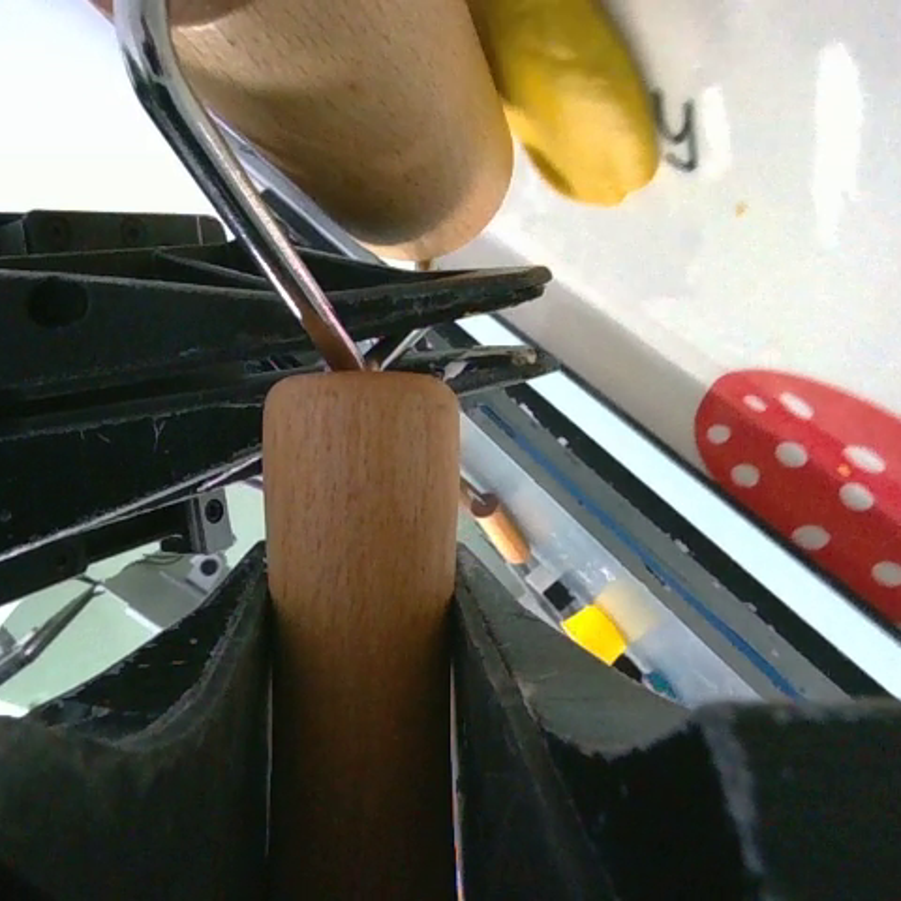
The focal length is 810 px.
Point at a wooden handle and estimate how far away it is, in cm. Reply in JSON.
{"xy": [363, 427], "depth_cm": 10.6}
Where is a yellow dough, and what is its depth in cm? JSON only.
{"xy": [567, 76], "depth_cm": 13.2}
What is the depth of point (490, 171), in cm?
14.3
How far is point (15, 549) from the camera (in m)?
0.128
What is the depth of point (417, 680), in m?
0.106
